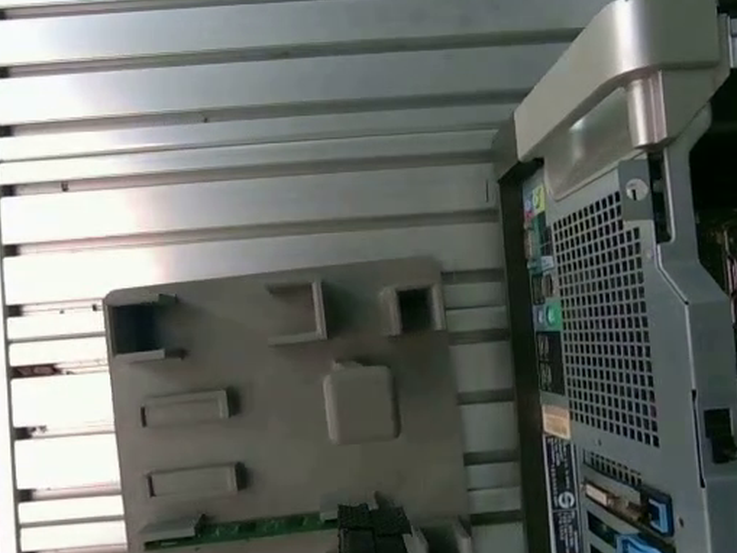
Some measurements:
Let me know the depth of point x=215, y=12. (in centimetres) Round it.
39 centimetres.
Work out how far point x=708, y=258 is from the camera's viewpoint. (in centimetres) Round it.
38 centimetres.
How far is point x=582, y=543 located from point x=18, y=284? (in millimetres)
394 millimetres.
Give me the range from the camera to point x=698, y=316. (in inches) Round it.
8 inches.
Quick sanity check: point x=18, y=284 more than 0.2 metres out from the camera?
Yes.
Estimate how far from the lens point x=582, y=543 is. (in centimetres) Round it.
35 centimetres.
